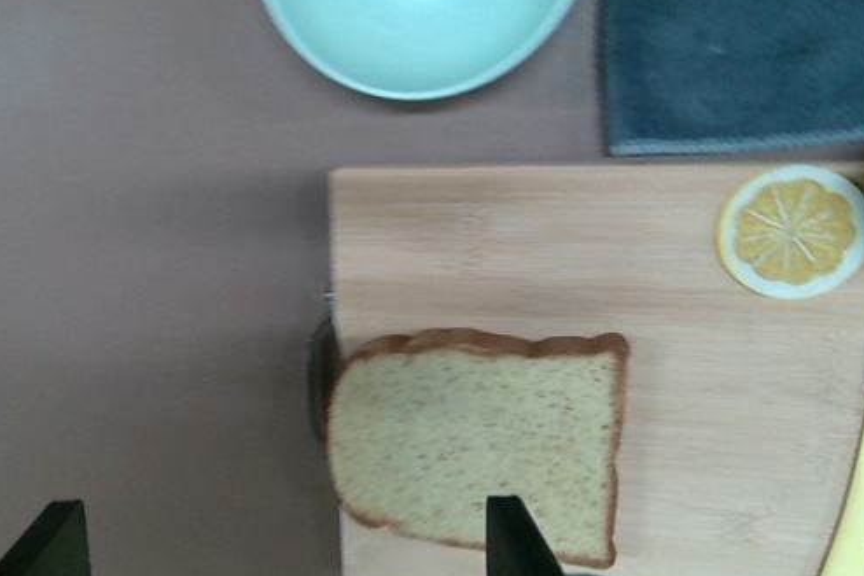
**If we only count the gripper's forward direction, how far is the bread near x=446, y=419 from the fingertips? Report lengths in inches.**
~6.5 inches.

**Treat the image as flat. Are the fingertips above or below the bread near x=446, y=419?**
Below.

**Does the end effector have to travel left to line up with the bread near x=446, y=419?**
No.

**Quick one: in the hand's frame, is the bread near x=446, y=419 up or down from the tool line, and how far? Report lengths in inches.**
Down by 1.5 inches.

